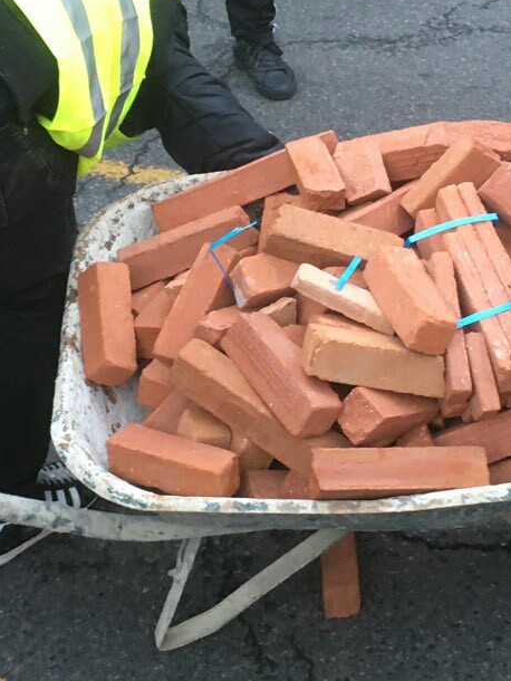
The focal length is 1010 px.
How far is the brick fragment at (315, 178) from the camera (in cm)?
239.1
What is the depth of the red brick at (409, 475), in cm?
194.3
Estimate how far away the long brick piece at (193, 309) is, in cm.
234.8
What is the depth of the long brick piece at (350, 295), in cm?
215.6
